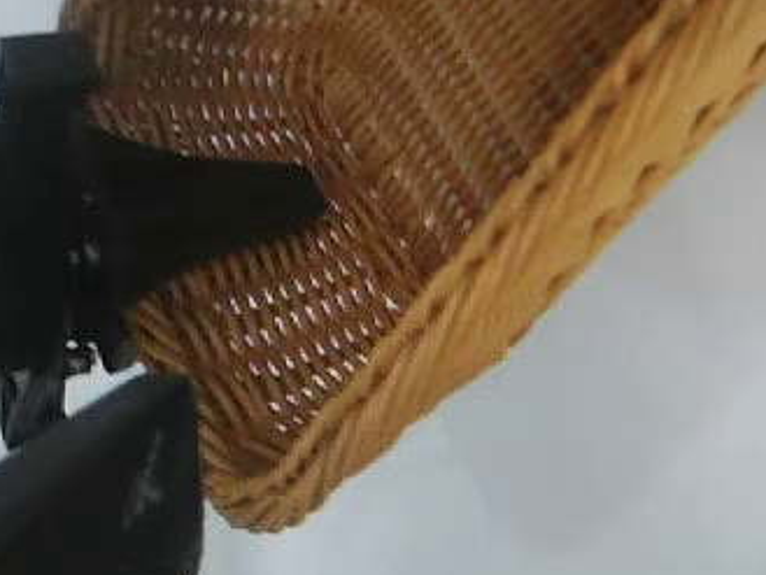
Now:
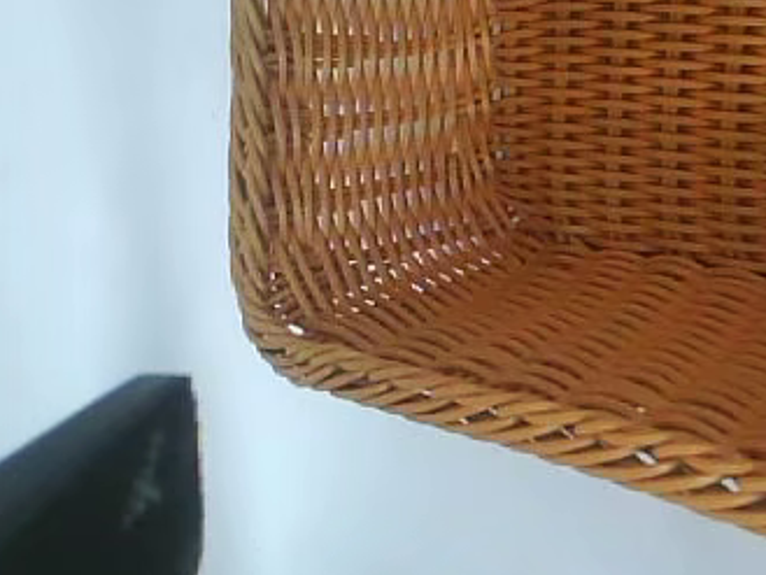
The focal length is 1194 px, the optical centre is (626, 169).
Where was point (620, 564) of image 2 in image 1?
out of view
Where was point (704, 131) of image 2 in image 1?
moved
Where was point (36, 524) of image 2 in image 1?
on the gripper
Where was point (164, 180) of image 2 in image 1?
hidden
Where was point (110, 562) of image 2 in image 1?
on the gripper
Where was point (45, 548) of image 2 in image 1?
on the gripper
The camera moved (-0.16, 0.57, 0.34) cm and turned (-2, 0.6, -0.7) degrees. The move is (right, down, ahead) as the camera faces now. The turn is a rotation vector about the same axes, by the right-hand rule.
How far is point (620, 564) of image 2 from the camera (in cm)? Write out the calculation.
In image 1: out of view, so can't triangulate
Depth by eye ~ 38.6 cm
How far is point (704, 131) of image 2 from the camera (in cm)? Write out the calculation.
In image 1: it moved, so can't triangulate
Depth by eye ~ 34.8 cm
